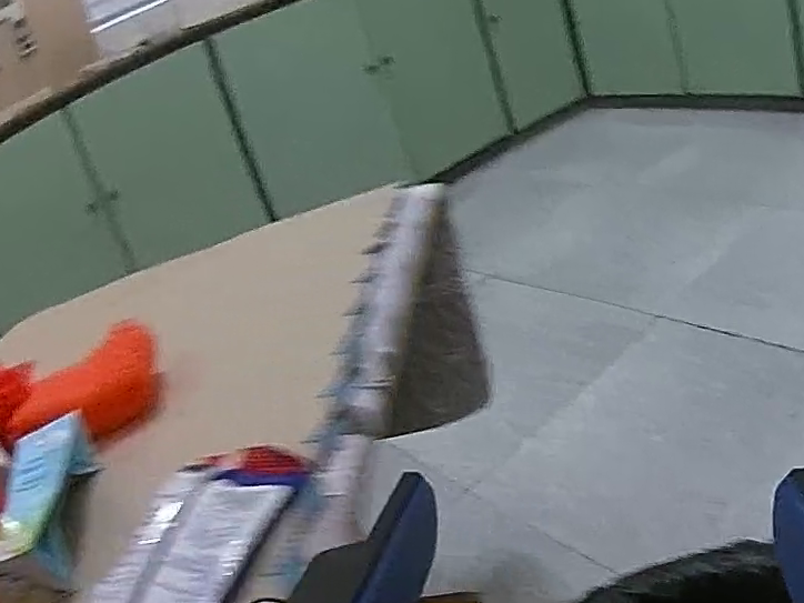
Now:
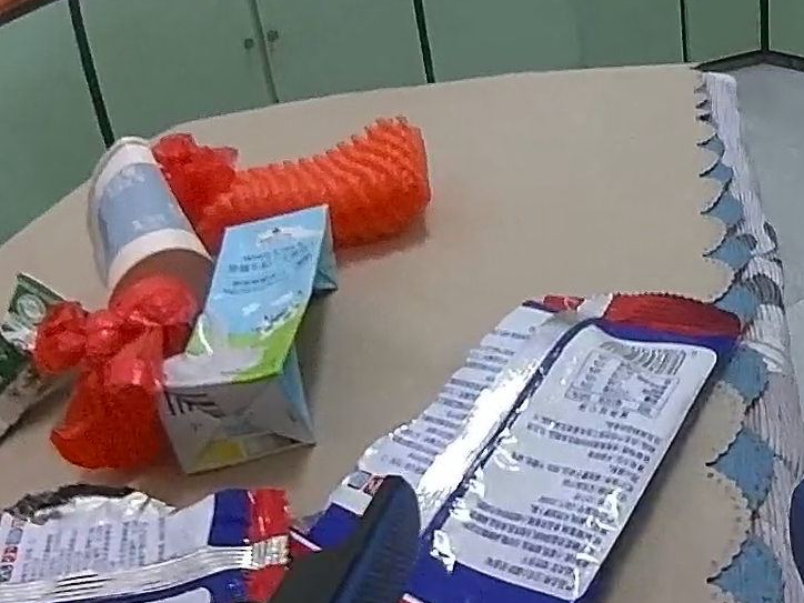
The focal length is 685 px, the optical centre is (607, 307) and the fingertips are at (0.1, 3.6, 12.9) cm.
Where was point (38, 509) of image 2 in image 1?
out of view
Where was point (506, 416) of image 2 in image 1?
[158, 557]
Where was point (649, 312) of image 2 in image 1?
[252, 462]
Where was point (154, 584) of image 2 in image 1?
out of view
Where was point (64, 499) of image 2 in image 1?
out of view
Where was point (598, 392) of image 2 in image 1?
[208, 532]
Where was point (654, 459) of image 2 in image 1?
[231, 577]
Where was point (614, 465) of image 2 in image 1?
[205, 584]
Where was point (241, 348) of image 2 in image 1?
[21, 533]
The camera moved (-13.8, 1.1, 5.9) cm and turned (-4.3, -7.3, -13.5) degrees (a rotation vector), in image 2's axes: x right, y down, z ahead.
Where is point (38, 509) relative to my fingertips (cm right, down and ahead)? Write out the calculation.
Match in image 1: out of view, so can't triangulate
Depth ≈ 14.4 cm
Right of the camera ≈ -17.0 cm
Down from the camera ≈ 6.0 cm
Offset = (right, down, depth) - fingertips = (-17.0, 6.0, 14.4) - (0.1, 3.6, 12.9) = (-17.1, 2.4, 1.5) cm
Would closing now pinch that exact spot? no
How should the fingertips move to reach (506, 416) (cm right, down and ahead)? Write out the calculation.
Match in image 1: (158, 557)
Lens distortion: too large to triangulate
Depth ≈ 18.4 cm
Right of the camera = (x - centre x) × depth / focal length = (506 - 607) × 18.4 / 685 = -2.7 cm
Down from the camera = (y - centre y) × depth / focal length = (416 - 307) × 18.4 / 685 = 2.9 cm
Offset = (right, down, depth) - fingertips = (-2.7, 2.9, 18.4) - (0.1, 3.6, 12.9) = (-2.8, -0.7, 5.5) cm
Would closing now pinch that exact spot? no
